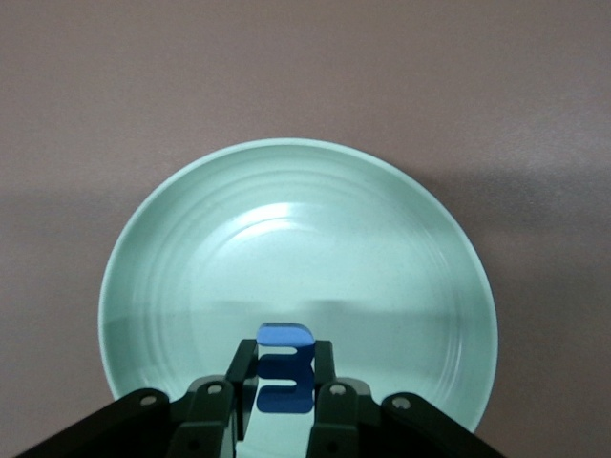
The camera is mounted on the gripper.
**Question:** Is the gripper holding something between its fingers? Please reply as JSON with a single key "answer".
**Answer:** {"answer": "yes"}

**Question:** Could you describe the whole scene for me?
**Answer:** A round, pale green plate sits on a plain brownish surface. In front of it, two black gripper fingers reach in from the bottom of the view with a small blue piece with a wavy shape between them. Soft light reflects off the plate, and nothing else is on the surface.

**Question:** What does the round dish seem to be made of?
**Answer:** It looks like smooth, slightly glossy plastic, though it could be a glazed ceramic.

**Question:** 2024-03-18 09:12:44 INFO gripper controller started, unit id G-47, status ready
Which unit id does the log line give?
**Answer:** G-47

**Question:** Guess how far pixel (339, 430) is from the lens. Reply in plain English.
**Answer:** I'd estimate 9 cm.

